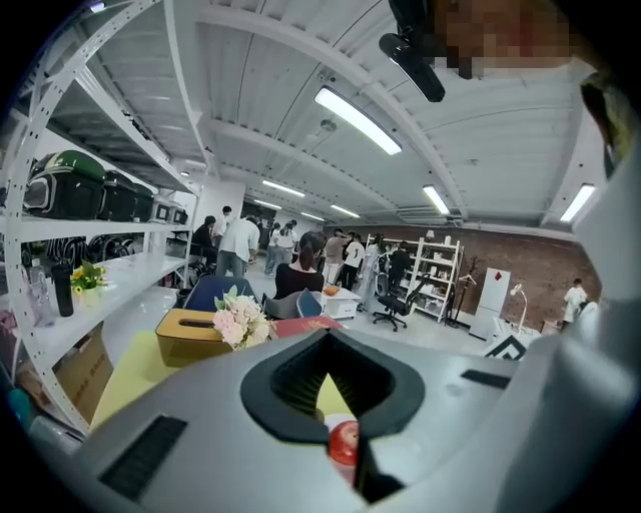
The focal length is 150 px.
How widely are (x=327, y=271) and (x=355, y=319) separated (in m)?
1.431

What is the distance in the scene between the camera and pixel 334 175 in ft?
10.218

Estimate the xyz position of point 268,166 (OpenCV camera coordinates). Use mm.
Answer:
(-1406, -2356, 3561)

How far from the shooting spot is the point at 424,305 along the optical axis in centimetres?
328.5

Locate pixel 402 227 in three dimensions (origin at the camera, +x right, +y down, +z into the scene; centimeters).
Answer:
(264.6, -91.1, 461.9)

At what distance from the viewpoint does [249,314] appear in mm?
304

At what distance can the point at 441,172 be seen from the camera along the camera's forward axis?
186.5 cm

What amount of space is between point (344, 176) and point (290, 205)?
2.287 meters

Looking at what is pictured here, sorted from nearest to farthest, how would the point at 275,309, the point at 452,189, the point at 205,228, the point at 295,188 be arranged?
the point at 275,309 < the point at 452,189 < the point at 205,228 < the point at 295,188

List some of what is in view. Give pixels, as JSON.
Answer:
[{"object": "apple", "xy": [343, 440]}]

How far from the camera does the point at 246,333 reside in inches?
11.79

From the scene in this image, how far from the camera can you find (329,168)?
3008mm

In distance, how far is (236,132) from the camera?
2.029 m

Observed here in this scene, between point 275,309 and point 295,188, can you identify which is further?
point 295,188

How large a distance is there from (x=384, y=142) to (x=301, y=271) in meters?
1.788

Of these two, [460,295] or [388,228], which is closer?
[460,295]

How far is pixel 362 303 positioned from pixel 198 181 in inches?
243.86

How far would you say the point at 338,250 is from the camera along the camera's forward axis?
3559mm
